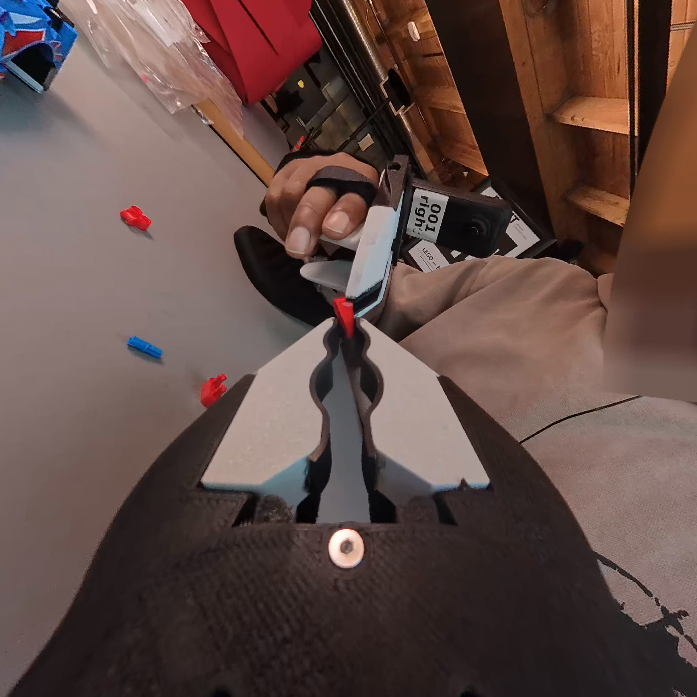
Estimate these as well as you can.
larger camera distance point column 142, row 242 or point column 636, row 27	Point column 636, row 27.
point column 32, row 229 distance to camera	14 centimetres.
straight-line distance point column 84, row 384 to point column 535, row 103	491 centimetres.
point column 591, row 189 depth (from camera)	398 centimetres.
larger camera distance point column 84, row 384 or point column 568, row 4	Point column 568, row 4.
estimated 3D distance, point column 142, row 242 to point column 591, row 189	553 centimetres.
